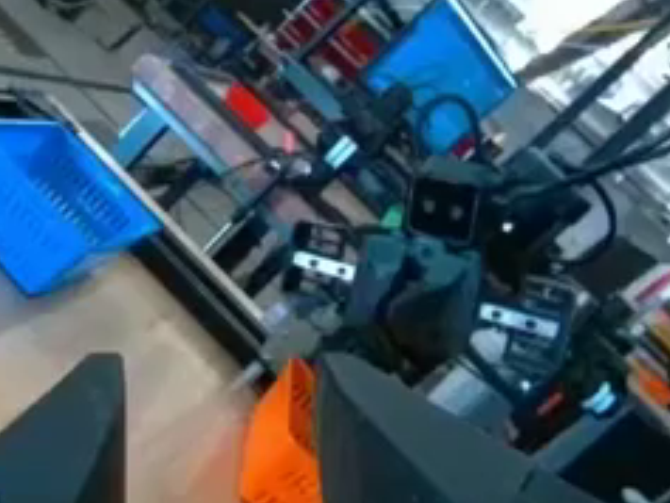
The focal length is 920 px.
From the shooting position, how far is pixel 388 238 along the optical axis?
1.996 feet

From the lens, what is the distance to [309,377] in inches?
27.95

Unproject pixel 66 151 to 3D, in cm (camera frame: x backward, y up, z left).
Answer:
(-64.7, 7.4, 19.6)

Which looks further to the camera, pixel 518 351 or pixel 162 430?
pixel 518 351

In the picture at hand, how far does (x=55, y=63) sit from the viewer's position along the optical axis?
4183mm

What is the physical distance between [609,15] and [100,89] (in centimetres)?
228.1

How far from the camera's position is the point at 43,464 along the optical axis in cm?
7.1

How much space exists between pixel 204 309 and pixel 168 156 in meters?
1.32

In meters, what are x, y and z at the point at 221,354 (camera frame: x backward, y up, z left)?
(-0.754, -0.085, 0.095)

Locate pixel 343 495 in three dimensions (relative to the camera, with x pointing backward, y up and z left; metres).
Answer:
(-0.094, -0.025, 0.000)

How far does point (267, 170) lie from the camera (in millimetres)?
1779

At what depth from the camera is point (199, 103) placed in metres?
1.77

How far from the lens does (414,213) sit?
629mm

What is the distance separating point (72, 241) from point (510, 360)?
281 millimetres

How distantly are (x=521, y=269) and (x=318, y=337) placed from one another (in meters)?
0.19

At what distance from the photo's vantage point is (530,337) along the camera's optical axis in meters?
0.60

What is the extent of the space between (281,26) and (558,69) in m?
1.25

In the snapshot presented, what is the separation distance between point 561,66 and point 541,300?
12.907 ft

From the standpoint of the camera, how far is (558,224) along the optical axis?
66.2 cm
